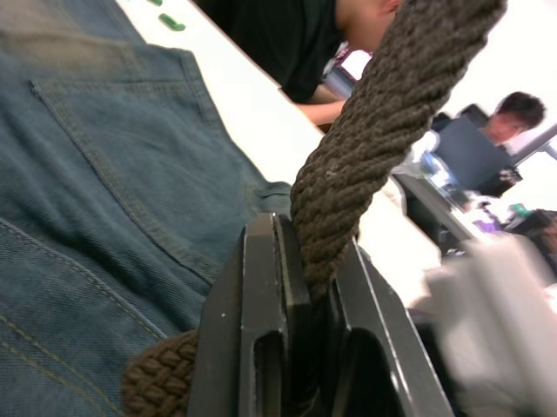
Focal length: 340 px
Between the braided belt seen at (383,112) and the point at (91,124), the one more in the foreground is the braided belt seen at (383,112).
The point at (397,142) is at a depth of 6.4 cm.
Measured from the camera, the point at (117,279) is 17.1 cm away.
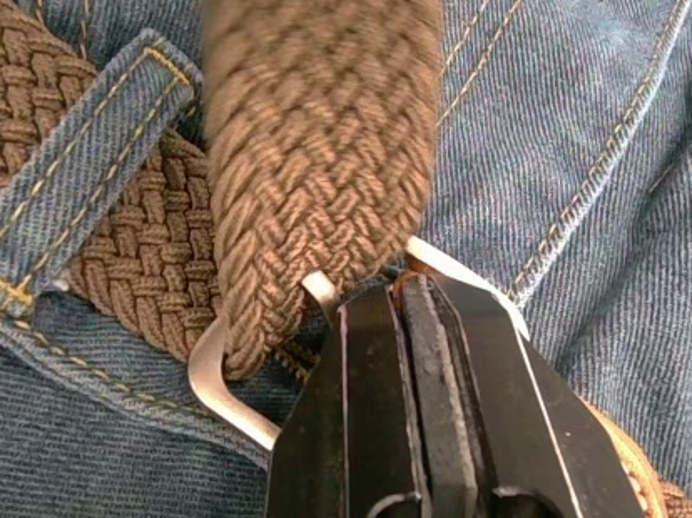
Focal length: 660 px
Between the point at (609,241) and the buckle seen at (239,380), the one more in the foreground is the buckle seen at (239,380).
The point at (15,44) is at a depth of 10.6 cm.
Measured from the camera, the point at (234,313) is 9.0 cm away.
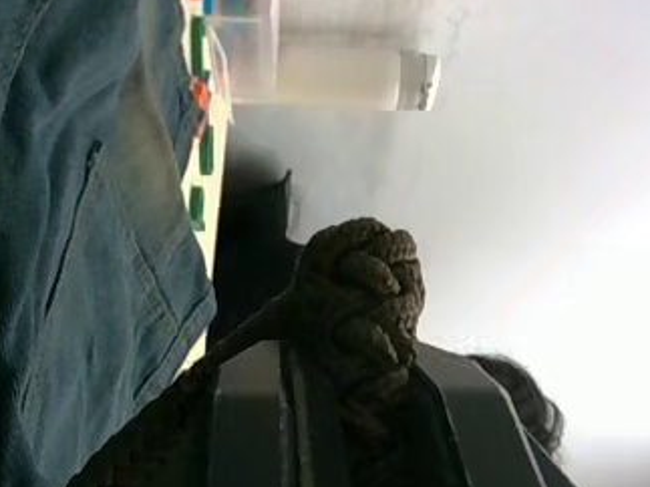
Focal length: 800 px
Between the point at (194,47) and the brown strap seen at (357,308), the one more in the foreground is the brown strap seen at (357,308).
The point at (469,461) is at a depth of 6.8 cm.
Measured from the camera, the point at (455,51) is 86.7 cm away.
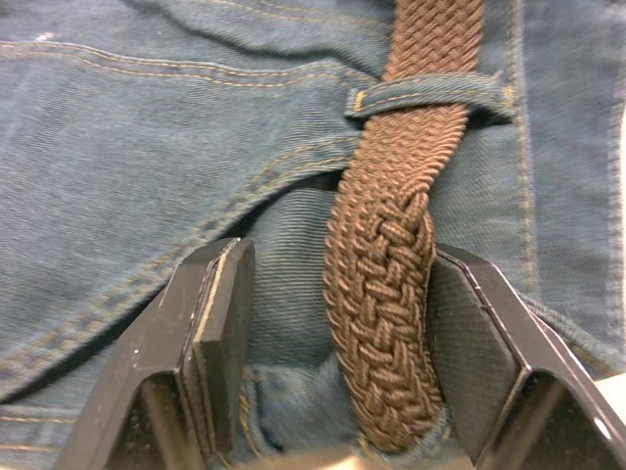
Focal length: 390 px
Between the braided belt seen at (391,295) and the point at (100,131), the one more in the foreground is the braided belt seen at (391,295).
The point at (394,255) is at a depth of 8.0 cm.
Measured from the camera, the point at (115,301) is 10.0 cm away.
